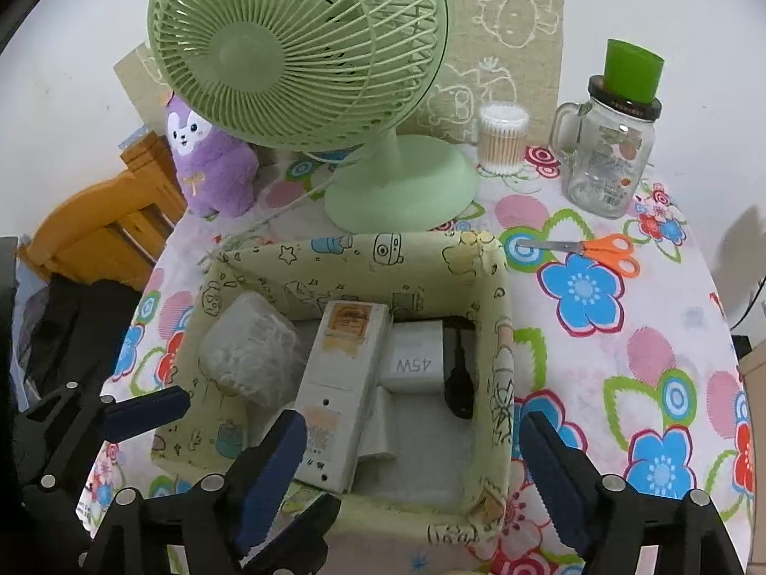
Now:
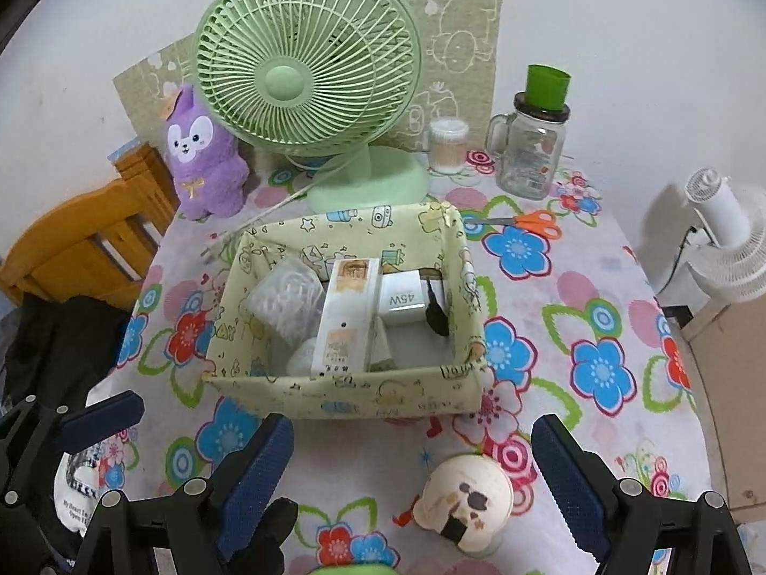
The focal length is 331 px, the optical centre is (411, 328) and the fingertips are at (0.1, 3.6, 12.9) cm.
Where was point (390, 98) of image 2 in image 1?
[399, 82]
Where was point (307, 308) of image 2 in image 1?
[289, 363]
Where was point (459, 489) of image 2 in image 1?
out of view
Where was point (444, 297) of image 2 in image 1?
[474, 364]
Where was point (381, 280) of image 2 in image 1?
[388, 333]
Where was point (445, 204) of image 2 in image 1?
[484, 236]
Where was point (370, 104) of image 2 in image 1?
[367, 90]
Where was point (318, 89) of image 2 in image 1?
[292, 66]
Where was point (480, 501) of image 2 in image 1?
out of view
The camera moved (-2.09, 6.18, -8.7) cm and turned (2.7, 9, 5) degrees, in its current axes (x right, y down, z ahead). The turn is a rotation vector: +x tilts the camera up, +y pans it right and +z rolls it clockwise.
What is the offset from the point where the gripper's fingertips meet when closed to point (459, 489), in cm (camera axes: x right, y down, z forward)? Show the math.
Same point in image 1: out of view, so can't triangulate
Depth by eye ≈ 24.0 cm
Right of the camera ≈ 3.9 cm
Down from the camera ≈ 12.9 cm
From the fingertips = (right, down, depth) − fingertips = (3.9, 12.9, 24.0) − (0.1, 3.6, 12.9) = (3.8, 9.3, 11.1) cm
Is that point where the fingertips would close? no
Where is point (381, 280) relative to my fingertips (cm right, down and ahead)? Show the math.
Same point in image 1: (388, 333)
Lens distortion: small
Corrected for the turn = (388, 333) rotated by (-2.7, -9, -5) degrees = (336, 353)
Disparity in y = 353 − 280 = 73 px
Pixels from centre = 353 − 328 = 25 px
Depth = (focal length × move down − pixels from centre × move ahead) ÷ disparity = (331 × 6.18 − 25 × (-8.7)) ÷ 73 = (2045.58 − (-217.5)) ÷ 73 = 2263.08 ÷ 73 = 31.0 cm
Right of the camera = (x − centre x) × depth ÷ focal length = (381 − 411) × 31.0 ÷ 331 = -2.8 cm
Down from the camera = (y − centre y) × depth ÷ focal length = (280 − 328) × 31.0 ÷ 331 = -4.5 cm
From the fingertips = (right, down, depth) − fingertips = (-2.8, -4.5, 31.0) − (0.1, 3.6, 12.9) = (-2.9, -8.1, 18.1) cm
Is that point where the fingertips would close? no
